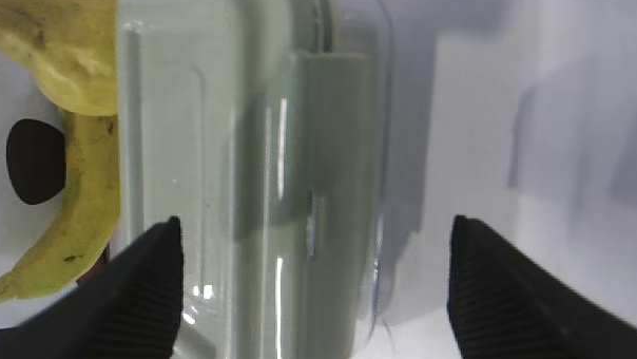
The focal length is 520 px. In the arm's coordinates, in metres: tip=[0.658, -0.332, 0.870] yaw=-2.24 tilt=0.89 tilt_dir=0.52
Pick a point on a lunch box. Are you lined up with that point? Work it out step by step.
Lunch box: at (253, 174)
Going straight down, the gripper lands at: (449, 210)
Offset right in the image ≈ -0.019 m
Offset up in the image ≈ 0.017 m
Image right, in the arm's axes = (cos(yaw), sin(yaw)) = (cos(-2.24), sin(-2.24)) = (-0.620, -0.784)
Image up, in the arm's axes = (-sin(yaw), cos(yaw)) = (0.784, -0.620)
Move = offset right × image right + offset up × image up = -0.019 × (-0.620, -0.784) + 0.017 × (0.784, -0.620) = (0.025, 0.004) m
Target = tip + move = (0.658, -0.332) + (0.025, 0.004) = (0.683, -0.328) m
Length of the move = √(0.025² + 0.004²) = 0.025 m
Lined up (within 0.02 m)? 0.025 ≥ 0.02, so no
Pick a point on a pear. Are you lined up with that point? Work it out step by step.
Pear: at (68, 36)
Going straight down, the gripper lands at: (449, 210)
Offset right in the image ≈ -0.176 m
Offset up in the image ≈ 0.060 m
Image right, in the arm's axes = (cos(yaw), sin(yaw)) = (cos(-2.24), sin(-2.24)) = (-0.620, -0.784)
Image up, in the arm's axes = (-sin(yaw), cos(yaw)) = (0.784, -0.620)
Move = offset right × image right + offset up × image up = -0.176 × (-0.620, -0.784) + 0.060 × (0.784, -0.620) = (0.156, 0.101) m
Target = tip + move = (0.658, -0.332) + (0.156, 0.101) = (0.814, -0.231) m
Length of the move = √(0.156² + 0.101²) = 0.186 m
Lined up (within 0.02 m)? 0.186 ≥ 0.02, so no
